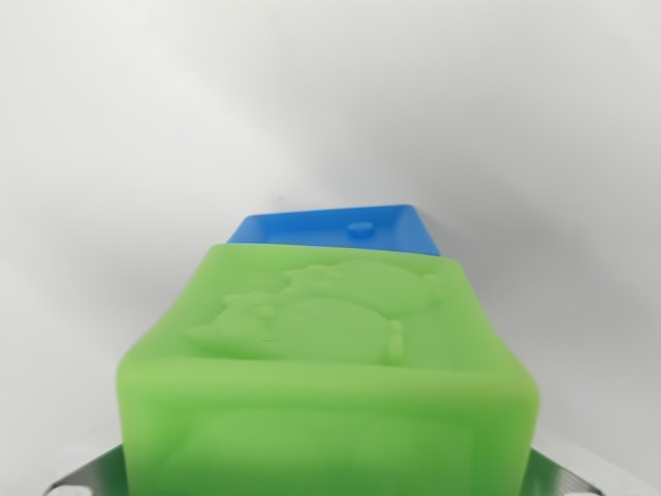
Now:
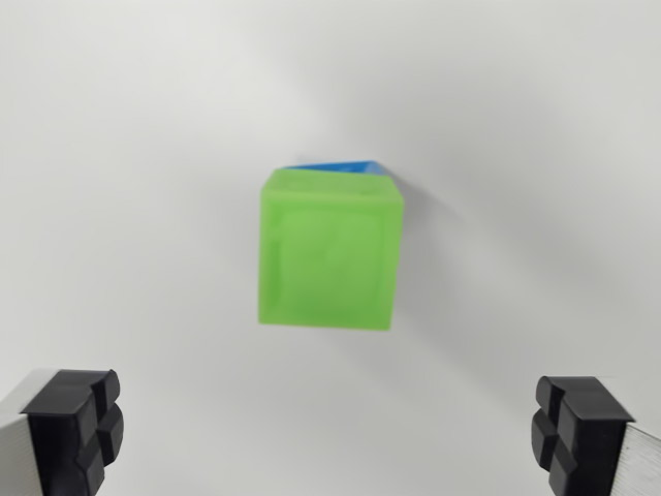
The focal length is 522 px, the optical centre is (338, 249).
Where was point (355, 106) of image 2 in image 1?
[379, 110]
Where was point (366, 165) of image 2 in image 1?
[398, 215]
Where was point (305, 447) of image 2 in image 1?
out of view
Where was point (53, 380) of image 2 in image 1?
out of view
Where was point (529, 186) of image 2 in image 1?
out of view
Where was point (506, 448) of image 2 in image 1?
out of view
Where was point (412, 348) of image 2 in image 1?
out of view
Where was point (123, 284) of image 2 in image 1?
out of view
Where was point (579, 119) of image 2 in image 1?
out of view
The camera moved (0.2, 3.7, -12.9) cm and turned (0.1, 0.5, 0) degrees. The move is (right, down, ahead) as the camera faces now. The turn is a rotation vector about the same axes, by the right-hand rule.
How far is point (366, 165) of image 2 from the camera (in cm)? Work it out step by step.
In image 1: (398, 215)
Lens distortion: small
Without the rotation = (398, 215) rotated by (-0.1, -0.5, 0) degrees = (393, 216)
Parallax in y = 216 - 165 = 51 px
Pixels from centre = 216 - 249 = -33 px
Depth = (focal length · move down - pixels from centre · move ahead) / parallax = (522 · 3.7 - (-33) · (-12.9)) / 51 = (1931.4 - 425.7) / 51 = 1505.7 / 51 = 29.5 cm
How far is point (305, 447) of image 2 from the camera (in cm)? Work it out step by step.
In image 1: out of view, so can't triangulate
Depth by eye ≈ 34.8 cm
